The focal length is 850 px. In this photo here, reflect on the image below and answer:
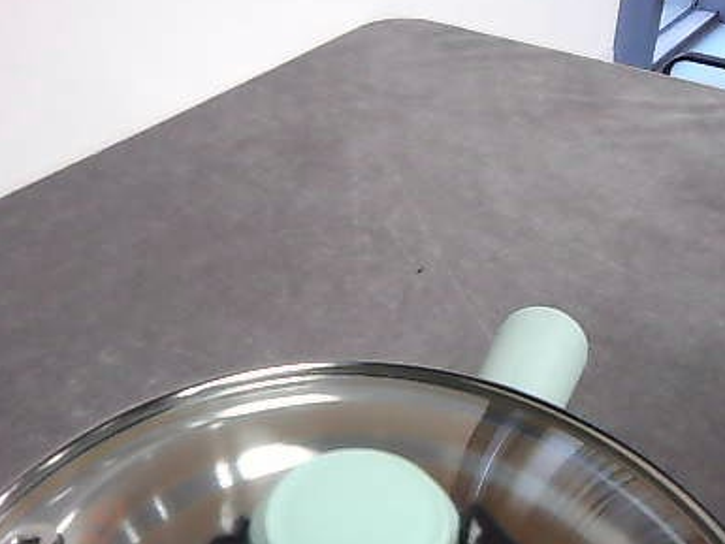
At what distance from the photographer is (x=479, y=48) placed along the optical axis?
827 mm

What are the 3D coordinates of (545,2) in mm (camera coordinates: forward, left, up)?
(1164, -241, 354)

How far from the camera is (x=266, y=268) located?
53.5 centimetres

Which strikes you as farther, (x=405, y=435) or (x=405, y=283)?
(x=405, y=283)

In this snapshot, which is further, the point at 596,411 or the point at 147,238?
the point at 147,238

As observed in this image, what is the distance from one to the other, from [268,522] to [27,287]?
1.480 feet

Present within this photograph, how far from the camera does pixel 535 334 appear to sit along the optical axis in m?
0.284

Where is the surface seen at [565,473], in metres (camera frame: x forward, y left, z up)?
(0.181, -0.043, -0.043)

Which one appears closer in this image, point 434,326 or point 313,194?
point 434,326

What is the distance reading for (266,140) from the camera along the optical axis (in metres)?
0.676

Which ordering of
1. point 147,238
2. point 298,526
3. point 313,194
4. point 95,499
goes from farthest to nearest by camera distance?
point 313,194, point 147,238, point 95,499, point 298,526

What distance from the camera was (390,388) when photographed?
193 millimetres

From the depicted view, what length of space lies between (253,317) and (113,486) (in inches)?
12.80

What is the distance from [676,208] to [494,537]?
527 mm

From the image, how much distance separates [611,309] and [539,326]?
0.738ft

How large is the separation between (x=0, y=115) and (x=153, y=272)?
16.7 cm

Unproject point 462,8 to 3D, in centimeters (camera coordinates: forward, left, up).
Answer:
(100.3, -11.3, 29.9)

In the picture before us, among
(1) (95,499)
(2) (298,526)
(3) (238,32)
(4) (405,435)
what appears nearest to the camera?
(2) (298,526)

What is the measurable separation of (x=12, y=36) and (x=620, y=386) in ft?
1.461

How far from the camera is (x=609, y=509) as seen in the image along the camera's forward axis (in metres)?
0.175

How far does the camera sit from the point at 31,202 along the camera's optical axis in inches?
23.64

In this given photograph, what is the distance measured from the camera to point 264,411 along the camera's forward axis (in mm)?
185

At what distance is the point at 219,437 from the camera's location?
0.592 feet
